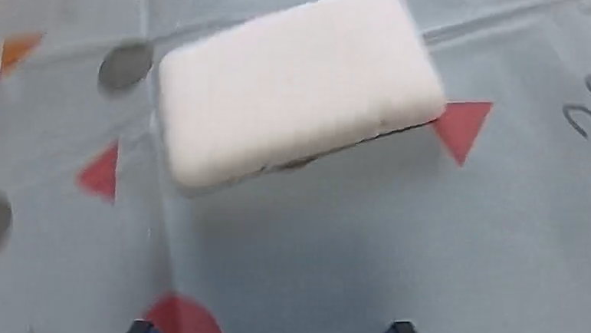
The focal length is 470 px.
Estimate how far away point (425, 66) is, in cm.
14.6
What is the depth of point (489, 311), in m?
0.13
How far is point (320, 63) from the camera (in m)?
0.15
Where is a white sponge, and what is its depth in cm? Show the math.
Location: (339, 70)
Edges: (162, 123), (424, 46)
Apparent size = √((424 - 162)² + (123 - 46)²) = 273 px
Physical size ≈ 9.3 cm
Distance from the camera = focal length · physical size / apparent size = 470 · 9.3 / 273 = 16.0 cm
